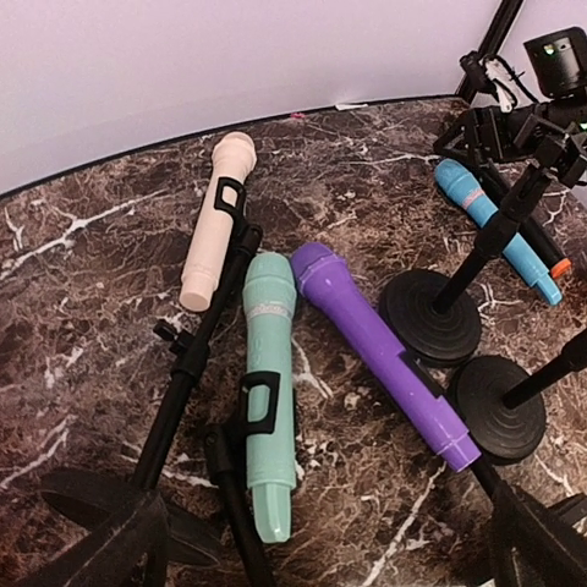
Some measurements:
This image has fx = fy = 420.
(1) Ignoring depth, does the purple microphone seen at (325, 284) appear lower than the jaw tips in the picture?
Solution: no
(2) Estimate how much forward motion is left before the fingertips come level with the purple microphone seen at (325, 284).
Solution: 26.3 centimetres
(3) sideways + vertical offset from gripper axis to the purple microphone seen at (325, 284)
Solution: right by 0.1 centimetres, down by 4.7 centimetres
